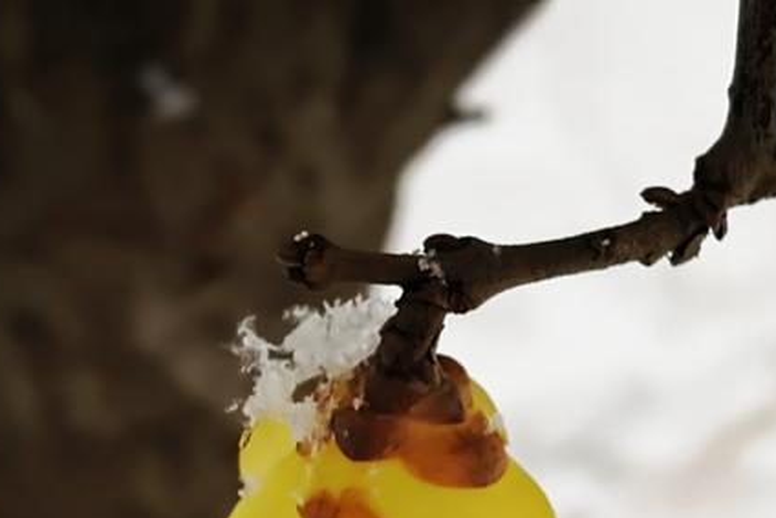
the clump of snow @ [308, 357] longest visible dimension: 1.0cm
